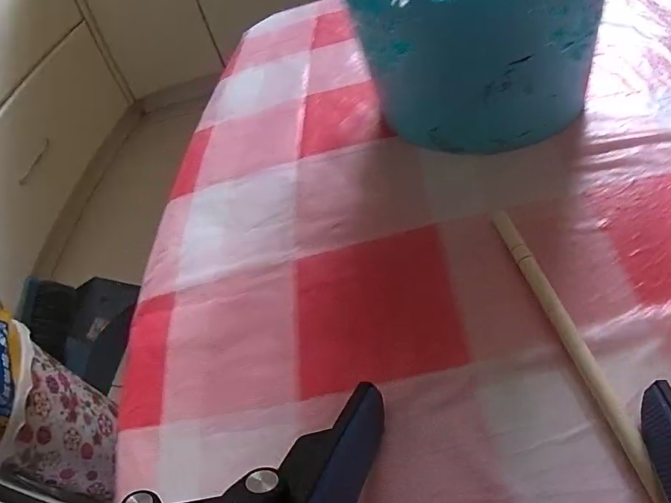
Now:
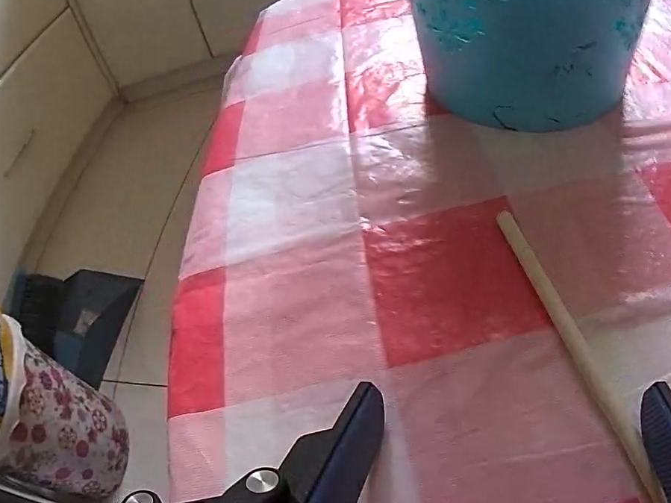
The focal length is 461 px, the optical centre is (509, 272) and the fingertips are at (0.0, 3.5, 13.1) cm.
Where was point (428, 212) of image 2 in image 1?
[356, 241]
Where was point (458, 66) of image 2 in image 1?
[395, 88]
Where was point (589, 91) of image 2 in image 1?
[533, 108]
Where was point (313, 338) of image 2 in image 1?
[242, 367]
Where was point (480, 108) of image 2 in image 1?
[418, 131]
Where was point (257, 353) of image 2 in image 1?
[190, 378]
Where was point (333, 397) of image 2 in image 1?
[252, 424]
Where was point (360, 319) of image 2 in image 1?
[284, 350]
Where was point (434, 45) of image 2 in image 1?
[372, 68]
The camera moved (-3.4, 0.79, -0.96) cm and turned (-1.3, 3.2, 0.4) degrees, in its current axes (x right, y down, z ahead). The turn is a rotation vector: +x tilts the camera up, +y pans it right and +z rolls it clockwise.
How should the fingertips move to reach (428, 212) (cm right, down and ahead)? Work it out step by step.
Same point in image 1: (356, 241)
Lens distortion: small
Without the rotation = (356, 241) rotated by (1.3, -3.2, -0.4) degrees = (326, 231)
Shift in x = 326 - 428 = -102 px
Pixels from centre = 326 - 509 = -183 px
Depth = (focal length × move right - pixels from centre × move ahead) / shift = (461 × (-3.4) - (-183) × (-0.96)) / (-102) = (-1567.4 - 175.68) / (-102) = -1743.08 / (-102) = 17.1 cm
Right of the camera = (x - centre x) × depth / focal length = (428 - 509) × 17.1 / 461 = -3.0 cm
Down from the camera = (y - centre y) × depth / focal length = (212 - 272) × 17.1 / 461 = -2.2 cm
Offset = (right, down, depth) - fingertips = (-3.0, -2.2, 17.1) - (0.0, 3.5, 13.1) = (-3.0, -5.7, 4.0) cm
Between the fingers? no
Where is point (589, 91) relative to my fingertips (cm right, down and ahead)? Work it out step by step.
Same point in image 1: (533, 108)
Lens distortion: small
Without the rotation = (533, 108) rotated by (1.3, -3.2, -0.4) degrees = (506, 96)
Shift in x = 506 - 589 = -83 px
Pixels from centre = 506 - 509 = -3 px
Depth = (focal length × move right - pixels from centre × move ahead) / shift = (461 × (-3.4) - (-3) × (-0.96)) / (-83) = (-1567.4 - 2.88) / (-83) = -1570.28 / (-83) = 18.9 cm
Right of the camera ≈ 3.5 cm
Down from the camera ≈ -7.9 cm
Offset = (right, down, depth) - fingertips = (3.5, -7.9, 18.9) - (0.0, 3.5, 13.1) = (3.5, -11.4, 5.8) cm
Between the fingers? no
